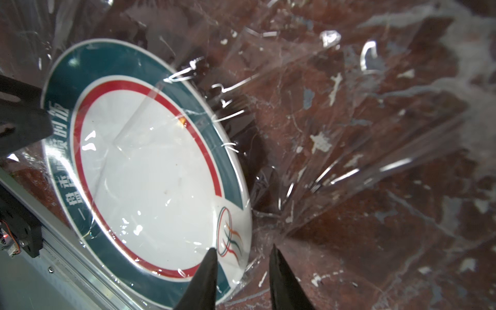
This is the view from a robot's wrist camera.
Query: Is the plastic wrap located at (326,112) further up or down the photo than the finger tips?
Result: up
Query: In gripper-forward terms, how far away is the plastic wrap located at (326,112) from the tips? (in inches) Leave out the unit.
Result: 0.8
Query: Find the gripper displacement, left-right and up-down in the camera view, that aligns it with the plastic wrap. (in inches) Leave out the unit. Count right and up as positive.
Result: [1.5, 2.7]
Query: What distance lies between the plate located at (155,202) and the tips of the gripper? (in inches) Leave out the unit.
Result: 3.0
